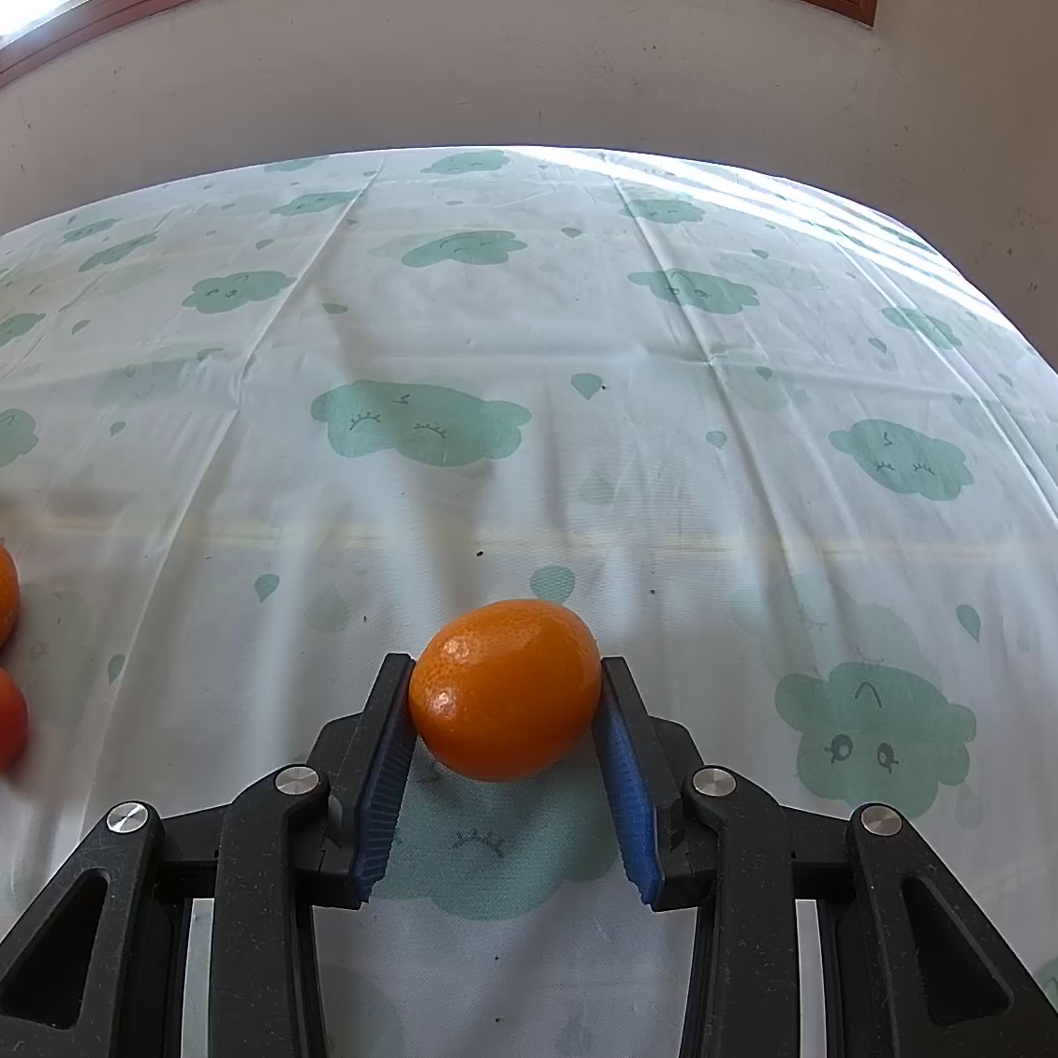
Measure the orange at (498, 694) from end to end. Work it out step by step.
Physical span ~ 3.7 cm
Edges: (421, 733), (596, 645)
Span in pixels = sqrt((596 - 421)**2 + (733 - 645)**2) = 196 px
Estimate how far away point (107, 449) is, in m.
0.18
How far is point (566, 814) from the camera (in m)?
0.11
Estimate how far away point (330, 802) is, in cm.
7.3
